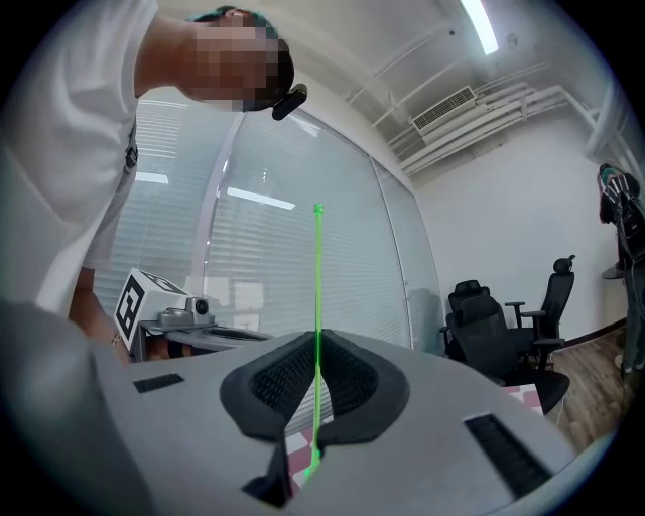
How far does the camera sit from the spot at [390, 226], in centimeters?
Roughly 105.5 centimeters from the viewpoint.
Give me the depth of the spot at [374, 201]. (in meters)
1.013 meters.
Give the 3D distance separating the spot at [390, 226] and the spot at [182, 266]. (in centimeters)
Roughly 116.4 centimeters in a straight line.
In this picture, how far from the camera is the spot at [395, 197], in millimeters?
Its depth is about 1338 millimeters.
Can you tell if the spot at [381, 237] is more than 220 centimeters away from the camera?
No
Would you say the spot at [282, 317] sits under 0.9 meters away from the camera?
Yes
